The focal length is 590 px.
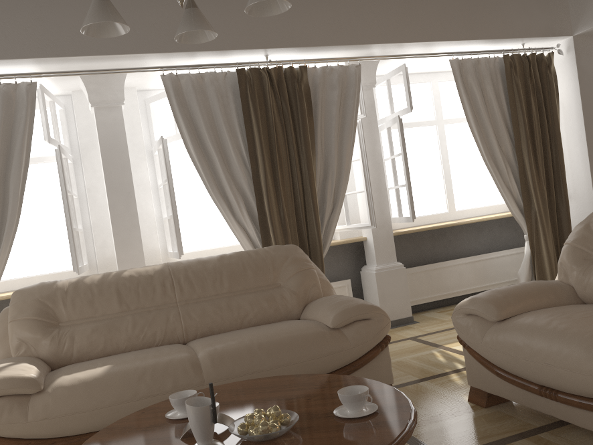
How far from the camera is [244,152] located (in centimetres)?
441

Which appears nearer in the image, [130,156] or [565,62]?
[130,156]

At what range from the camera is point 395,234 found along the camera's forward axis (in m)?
5.33

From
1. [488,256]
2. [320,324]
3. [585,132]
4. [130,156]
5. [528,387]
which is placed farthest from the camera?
[488,256]

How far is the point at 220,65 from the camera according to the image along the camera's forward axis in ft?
14.2

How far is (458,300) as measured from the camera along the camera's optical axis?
19.0ft

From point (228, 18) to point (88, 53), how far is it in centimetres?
100

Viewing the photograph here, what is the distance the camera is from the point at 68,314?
3280 mm

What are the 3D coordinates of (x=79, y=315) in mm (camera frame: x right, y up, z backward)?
(-1201, -515, -3291)

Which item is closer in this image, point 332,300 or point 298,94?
point 332,300

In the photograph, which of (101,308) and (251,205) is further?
(251,205)

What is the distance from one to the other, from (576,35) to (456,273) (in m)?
2.38

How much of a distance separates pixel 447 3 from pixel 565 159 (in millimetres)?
1873

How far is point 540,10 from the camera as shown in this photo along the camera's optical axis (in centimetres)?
513

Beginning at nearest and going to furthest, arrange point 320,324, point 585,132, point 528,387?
1. point 528,387
2. point 320,324
3. point 585,132

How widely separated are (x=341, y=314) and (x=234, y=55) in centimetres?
220

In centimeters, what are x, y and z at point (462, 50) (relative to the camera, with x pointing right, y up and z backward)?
(145, 150, -520)

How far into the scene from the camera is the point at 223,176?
434 centimetres

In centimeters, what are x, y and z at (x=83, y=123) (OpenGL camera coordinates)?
(-169, 79, -475)

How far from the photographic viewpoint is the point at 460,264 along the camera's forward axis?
5698mm

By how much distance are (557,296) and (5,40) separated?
356cm

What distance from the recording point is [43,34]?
3836mm

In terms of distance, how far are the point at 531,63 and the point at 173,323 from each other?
389cm
